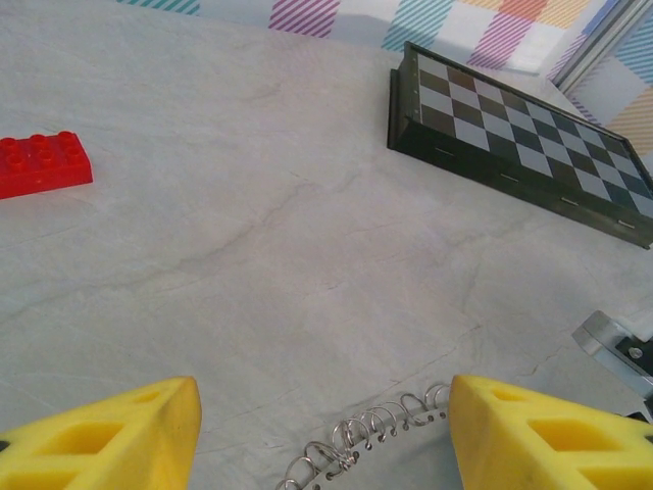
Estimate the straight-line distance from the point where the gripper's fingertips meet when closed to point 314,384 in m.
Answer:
0.165

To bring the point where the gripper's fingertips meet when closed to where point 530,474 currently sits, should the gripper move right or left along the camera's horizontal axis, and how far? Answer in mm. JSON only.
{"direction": "right", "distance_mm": 31}

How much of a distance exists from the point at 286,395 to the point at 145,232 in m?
0.144

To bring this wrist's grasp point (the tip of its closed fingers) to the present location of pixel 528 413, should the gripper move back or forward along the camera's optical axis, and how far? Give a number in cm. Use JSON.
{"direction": "back", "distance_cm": 2.1}

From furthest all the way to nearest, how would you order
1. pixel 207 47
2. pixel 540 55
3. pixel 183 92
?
pixel 540 55 → pixel 207 47 → pixel 183 92

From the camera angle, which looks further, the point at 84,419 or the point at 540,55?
the point at 540,55

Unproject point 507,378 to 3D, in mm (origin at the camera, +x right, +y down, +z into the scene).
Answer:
(142, 100, 303)

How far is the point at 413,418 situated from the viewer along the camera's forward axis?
0.849 feet

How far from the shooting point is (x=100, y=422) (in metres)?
0.072

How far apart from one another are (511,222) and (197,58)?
14.66 inches

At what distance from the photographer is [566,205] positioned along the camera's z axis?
0.453m

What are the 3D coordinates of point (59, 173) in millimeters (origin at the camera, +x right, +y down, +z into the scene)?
(-173, -49, 263)

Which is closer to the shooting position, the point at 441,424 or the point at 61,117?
the point at 441,424

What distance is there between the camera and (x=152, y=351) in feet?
0.752

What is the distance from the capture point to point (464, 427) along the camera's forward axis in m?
0.085

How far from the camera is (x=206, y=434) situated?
214mm

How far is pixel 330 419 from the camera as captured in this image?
0.788ft

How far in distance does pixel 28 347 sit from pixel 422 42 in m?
0.626

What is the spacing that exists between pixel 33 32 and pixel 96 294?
277mm

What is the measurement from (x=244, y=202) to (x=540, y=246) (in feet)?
1.013

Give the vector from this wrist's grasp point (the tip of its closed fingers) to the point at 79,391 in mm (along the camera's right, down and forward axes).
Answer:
(-126, 40, 113)

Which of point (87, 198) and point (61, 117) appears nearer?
point (87, 198)

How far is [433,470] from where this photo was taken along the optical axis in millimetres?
242

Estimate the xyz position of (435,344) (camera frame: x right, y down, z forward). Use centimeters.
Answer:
(8.5, 7.3, 29.8)

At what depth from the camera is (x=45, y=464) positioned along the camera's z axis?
0.059 metres

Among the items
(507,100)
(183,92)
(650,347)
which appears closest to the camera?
(650,347)

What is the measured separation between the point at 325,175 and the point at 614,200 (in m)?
0.336
